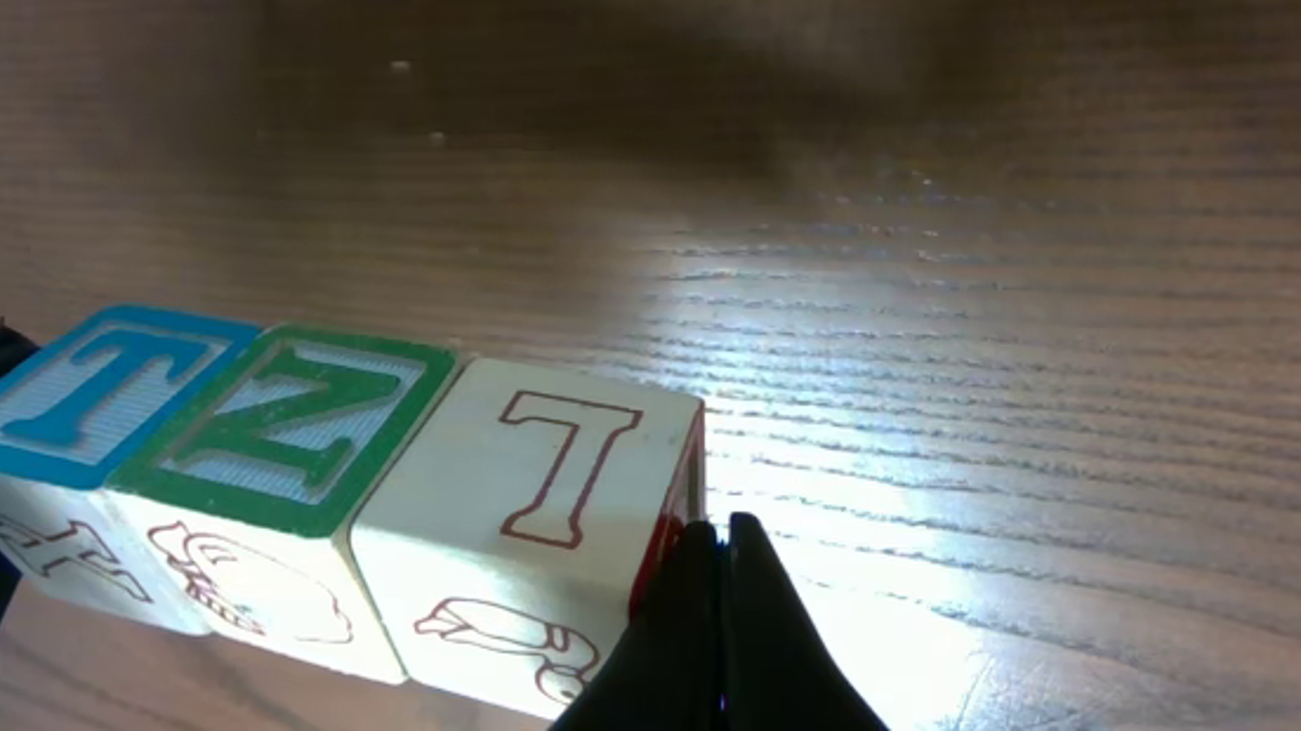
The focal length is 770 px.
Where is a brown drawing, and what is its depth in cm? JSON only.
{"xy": [262, 597], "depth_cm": 8.8}
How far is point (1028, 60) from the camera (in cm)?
13.6
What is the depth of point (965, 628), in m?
0.165
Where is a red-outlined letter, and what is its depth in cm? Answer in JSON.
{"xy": [545, 522], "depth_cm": 7.7}
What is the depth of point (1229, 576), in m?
0.147
